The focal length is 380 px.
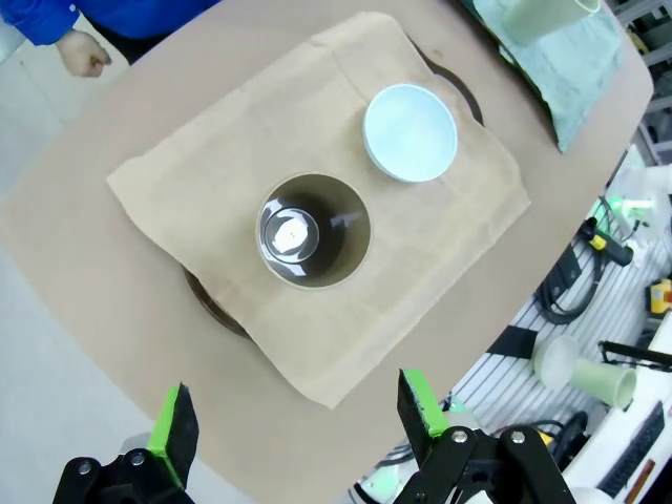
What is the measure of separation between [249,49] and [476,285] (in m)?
0.42

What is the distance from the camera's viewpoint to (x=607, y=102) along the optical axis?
21.80 inches

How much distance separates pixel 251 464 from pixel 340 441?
119mm

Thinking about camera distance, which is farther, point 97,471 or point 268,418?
point 268,418

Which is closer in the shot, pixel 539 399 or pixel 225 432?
pixel 225 432

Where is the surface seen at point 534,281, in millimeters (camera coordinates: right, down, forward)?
(312, 33, 514)

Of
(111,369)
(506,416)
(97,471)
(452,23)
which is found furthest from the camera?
(506,416)

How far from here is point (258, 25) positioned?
0.41 meters

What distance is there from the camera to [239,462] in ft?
1.40

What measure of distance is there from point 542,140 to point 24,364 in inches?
63.26

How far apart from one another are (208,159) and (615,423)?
1050 mm

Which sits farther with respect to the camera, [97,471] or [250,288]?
[250,288]

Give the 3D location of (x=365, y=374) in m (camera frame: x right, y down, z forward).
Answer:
(0.048, 0.143, 0.459)

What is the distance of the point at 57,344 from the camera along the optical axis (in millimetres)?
1044

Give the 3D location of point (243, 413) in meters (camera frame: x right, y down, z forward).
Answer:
(-0.102, 0.185, 0.427)

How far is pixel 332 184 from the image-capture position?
0.29m

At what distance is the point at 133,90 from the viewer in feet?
1.27

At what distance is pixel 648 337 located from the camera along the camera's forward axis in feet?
2.53

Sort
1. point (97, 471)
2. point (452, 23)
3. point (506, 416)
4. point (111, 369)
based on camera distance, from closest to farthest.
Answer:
point (97, 471) < point (111, 369) < point (452, 23) < point (506, 416)

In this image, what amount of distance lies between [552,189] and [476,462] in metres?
0.56

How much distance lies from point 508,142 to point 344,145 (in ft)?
0.84

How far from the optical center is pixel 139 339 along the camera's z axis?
399mm

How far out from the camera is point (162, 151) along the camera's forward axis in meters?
0.40
